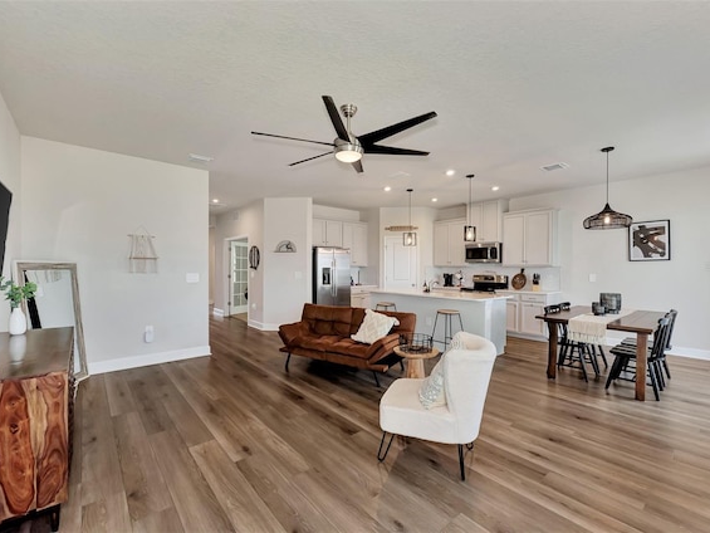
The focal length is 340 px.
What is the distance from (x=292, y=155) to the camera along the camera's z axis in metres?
4.28

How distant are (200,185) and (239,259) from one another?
13.7ft

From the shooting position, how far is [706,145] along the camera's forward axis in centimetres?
407

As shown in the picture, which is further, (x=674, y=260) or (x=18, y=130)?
(x=674, y=260)

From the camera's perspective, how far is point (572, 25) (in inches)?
79.6

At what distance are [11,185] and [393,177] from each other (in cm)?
455

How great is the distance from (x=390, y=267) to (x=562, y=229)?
349 centimetres

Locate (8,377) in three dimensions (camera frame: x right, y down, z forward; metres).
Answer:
(-1.71, 0.55, 1.65)

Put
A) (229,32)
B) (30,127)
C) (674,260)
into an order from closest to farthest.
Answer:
(229,32) → (30,127) → (674,260)

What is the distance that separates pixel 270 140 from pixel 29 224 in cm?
286

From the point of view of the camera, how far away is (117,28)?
6.60 ft

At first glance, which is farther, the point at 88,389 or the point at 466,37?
the point at 88,389

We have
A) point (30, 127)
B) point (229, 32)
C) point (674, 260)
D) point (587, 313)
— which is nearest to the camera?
point (229, 32)

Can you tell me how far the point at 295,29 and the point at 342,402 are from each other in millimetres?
3062

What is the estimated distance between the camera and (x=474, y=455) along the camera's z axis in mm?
2468

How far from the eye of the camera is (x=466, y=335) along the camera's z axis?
96.6 inches

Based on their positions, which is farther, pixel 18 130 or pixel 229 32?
pixel 18 130

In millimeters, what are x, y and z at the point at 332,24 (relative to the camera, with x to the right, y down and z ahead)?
(-135, -1422, 2005)

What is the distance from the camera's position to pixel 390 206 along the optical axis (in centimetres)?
799

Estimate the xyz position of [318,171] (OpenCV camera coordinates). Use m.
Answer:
(-0.54, -1.40, 5.04)

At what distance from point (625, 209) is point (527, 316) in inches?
91.3

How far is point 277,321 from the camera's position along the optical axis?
678 centimetres

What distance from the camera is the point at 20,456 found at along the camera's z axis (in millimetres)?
1649
